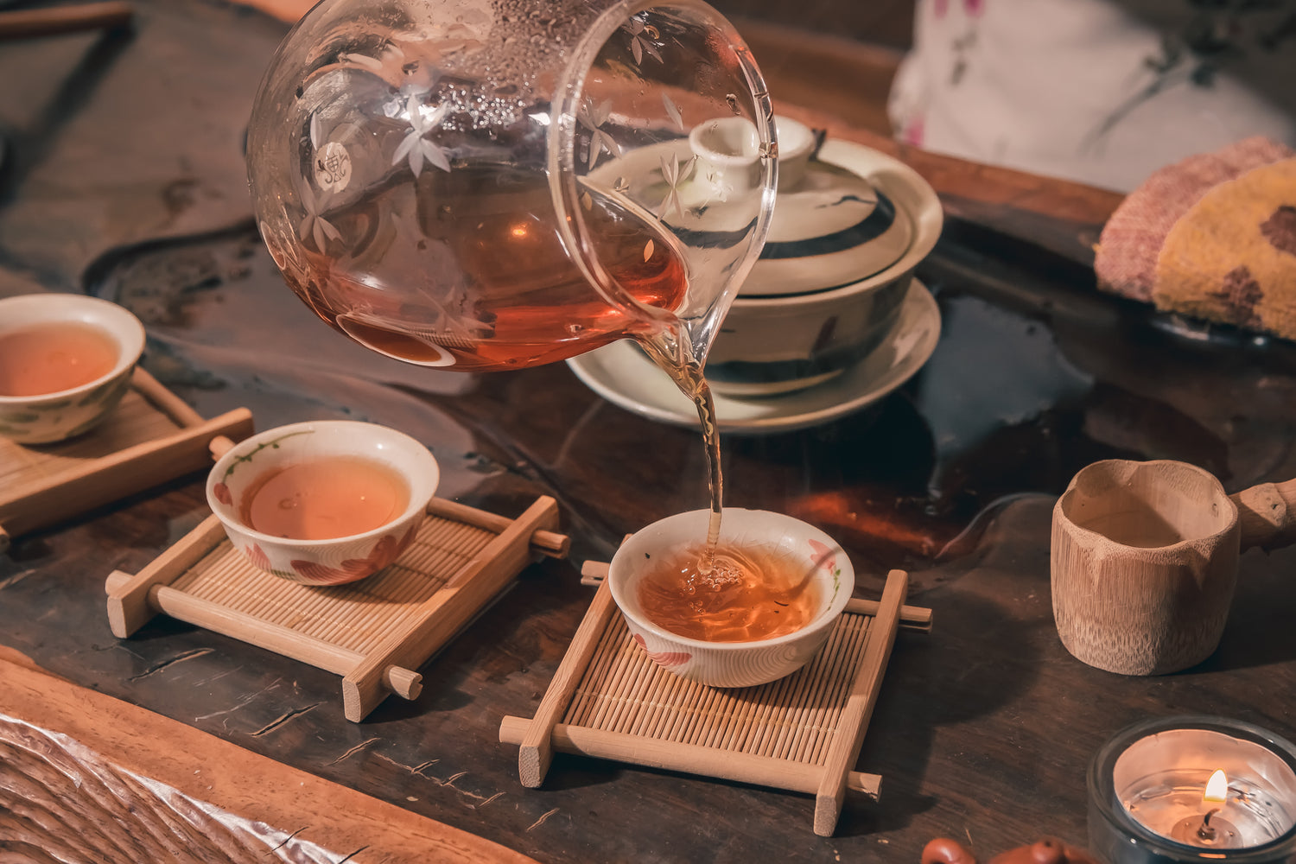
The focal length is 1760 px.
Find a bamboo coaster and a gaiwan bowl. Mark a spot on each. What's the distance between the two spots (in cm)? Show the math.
Bamboo coaster: pixel (352, 610), depth ≈ 48.9 cm
Gaiwan bowl: pixel (826, 267), depth ≈ 53.6 cm
Offset in the image plane ≈ 17.0 cm
Depth offset = 53.6 − 48.9 = 4.7 cm
Distance = √(offset in the image plane² + depth offset²) = √(17.0² + 4.7²) = 17.6 cm
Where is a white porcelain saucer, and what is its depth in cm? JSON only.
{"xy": [771, 411], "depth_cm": 56.4}
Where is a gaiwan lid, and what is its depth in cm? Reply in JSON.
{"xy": [824, 225], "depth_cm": 54.4}
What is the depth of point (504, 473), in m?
0.556
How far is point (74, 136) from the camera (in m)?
0.765
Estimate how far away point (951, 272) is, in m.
0.659
